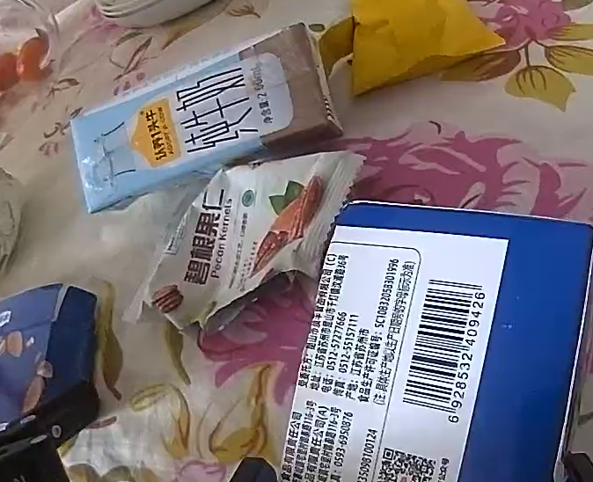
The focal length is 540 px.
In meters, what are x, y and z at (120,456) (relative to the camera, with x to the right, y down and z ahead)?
(-0.079, 0.087, 0.211)

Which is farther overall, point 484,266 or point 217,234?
point 217,234

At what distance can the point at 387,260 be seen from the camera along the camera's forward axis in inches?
4.35

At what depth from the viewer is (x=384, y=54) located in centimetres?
24.7

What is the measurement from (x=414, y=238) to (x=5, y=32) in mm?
583

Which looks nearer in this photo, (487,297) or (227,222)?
(487,297)

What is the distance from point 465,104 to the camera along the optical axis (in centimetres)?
22.7

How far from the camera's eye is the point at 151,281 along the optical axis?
0.226 meters

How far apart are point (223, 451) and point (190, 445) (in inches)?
0.63

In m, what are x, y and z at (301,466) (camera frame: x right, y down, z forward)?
(0.000, 0.046, 0.105)

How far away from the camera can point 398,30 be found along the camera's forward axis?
0.799 feet

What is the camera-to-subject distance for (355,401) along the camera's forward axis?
0.103m

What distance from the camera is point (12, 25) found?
0.503 m

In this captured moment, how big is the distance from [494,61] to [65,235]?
249 millimetres

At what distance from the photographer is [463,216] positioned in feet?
0.345

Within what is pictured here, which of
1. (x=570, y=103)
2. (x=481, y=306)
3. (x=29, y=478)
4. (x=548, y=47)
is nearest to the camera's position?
(x=481, y=306)

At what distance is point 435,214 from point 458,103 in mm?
139

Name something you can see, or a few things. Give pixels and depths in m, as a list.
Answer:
- pecan packet [246,255]: 0.220 m
- barcode-side blue box [449,413]: 0.092 m
